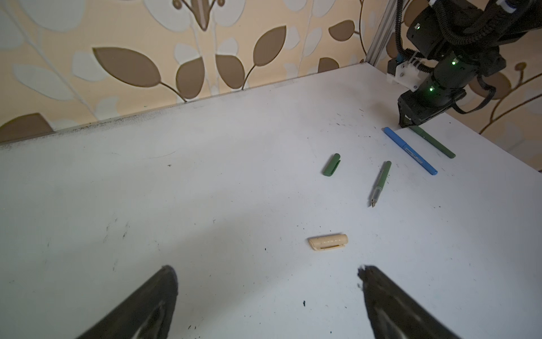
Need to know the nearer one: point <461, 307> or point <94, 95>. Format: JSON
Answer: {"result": "point <461, 307>"}
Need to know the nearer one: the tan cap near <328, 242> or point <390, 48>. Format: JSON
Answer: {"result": "tan cap near <328, 242>"}
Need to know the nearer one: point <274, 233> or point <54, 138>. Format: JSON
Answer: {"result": "point <274, 233>"}
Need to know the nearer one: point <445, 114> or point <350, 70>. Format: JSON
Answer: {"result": "point <445, 114>"}
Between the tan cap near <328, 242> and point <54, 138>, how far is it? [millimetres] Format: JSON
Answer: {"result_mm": 550}
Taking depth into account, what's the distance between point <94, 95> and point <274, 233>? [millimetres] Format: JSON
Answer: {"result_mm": 464}
